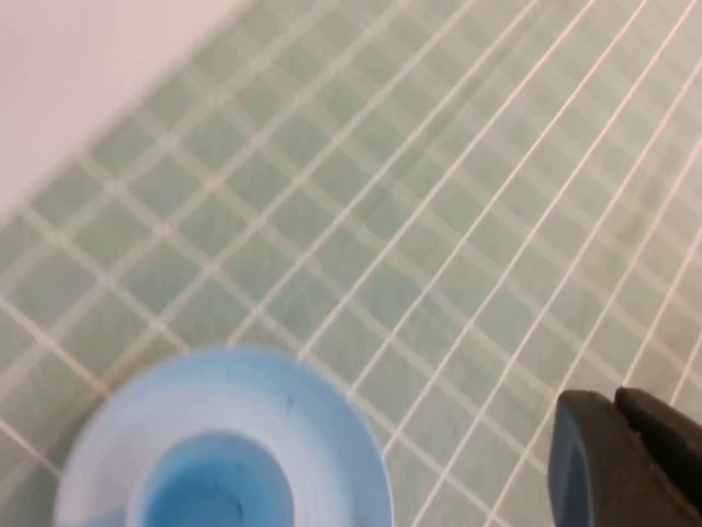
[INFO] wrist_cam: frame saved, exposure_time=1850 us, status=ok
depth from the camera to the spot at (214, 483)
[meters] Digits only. 0.407
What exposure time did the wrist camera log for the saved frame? The logged exposure time was 1850 us.
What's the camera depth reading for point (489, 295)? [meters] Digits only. 0.521
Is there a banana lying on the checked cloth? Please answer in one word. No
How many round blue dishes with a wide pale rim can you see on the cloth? Just one
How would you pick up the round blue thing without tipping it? Grip its rim gently and keep it level
